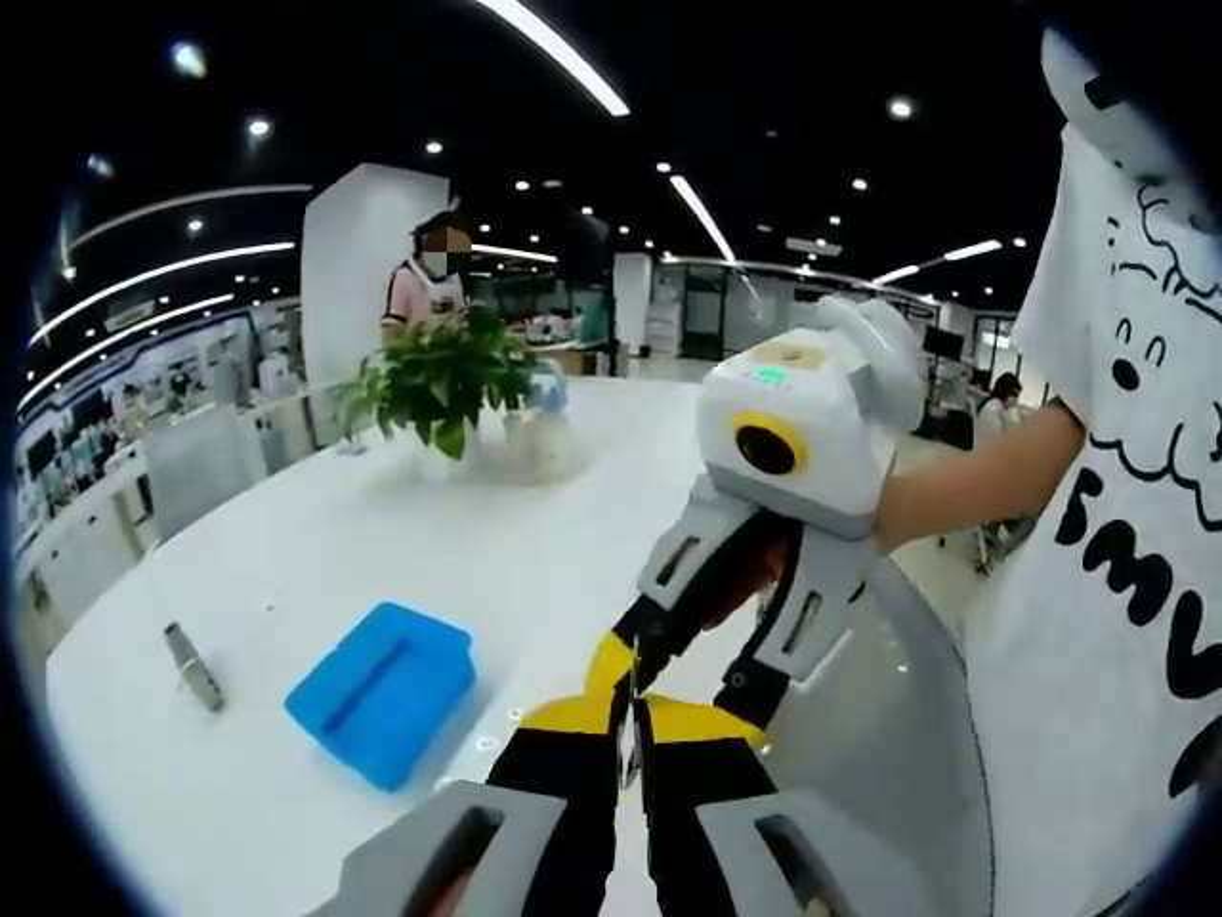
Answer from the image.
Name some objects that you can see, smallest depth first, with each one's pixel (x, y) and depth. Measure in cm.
blue plastic tray: [379, 700], 29.7 cm
green potted plant: [436, 383], 58.1 cm

